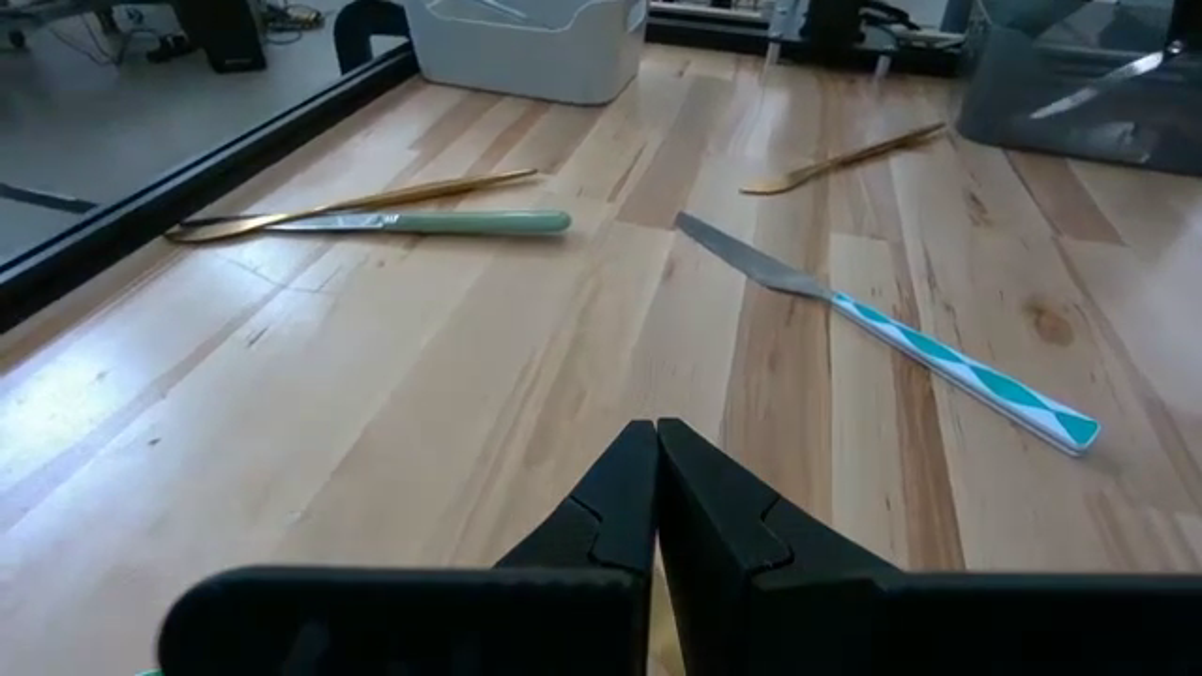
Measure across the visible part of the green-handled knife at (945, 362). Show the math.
Real span ≈ 23.2 cm
Opposite edges: (678, 215), (1090, 442)
Span in pixels = sqrt((1090 - 678)^2 + (442 - 215)^2) = 470 px
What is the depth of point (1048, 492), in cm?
22.7
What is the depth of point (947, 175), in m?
0.431
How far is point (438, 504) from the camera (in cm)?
21.5
